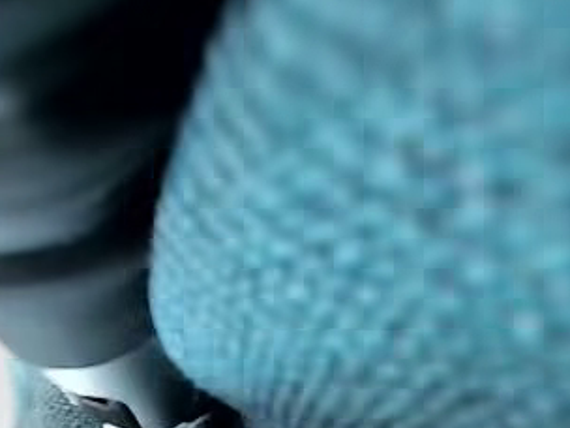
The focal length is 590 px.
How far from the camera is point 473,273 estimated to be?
5.6 cm

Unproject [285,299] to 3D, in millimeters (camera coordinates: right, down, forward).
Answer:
(0, 10, 66)

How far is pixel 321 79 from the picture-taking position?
57 millimetres

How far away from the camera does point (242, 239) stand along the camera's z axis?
0.217ft

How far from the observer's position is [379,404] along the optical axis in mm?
65

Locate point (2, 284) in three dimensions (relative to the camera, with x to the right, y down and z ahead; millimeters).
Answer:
(-37, 9, 73)

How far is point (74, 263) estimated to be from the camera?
0.073 meters

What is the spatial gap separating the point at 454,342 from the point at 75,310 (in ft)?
0.162

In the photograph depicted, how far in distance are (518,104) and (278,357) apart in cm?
3.7

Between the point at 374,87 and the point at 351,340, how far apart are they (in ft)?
0.084

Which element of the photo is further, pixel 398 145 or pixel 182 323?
pixel 182 323

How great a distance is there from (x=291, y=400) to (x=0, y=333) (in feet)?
0.140

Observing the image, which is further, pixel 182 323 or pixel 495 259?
pixel 182 323

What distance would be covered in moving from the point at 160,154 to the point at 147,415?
0.041 meters

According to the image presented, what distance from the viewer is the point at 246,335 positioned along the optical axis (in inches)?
2.80

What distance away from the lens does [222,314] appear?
0.072 m

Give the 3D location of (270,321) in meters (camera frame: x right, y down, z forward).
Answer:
(-0.001, 0.013, 0.068)

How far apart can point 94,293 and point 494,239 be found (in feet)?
0.164

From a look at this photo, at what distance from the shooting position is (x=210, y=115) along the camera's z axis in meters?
0.063

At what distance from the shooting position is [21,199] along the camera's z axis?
0.063 metres
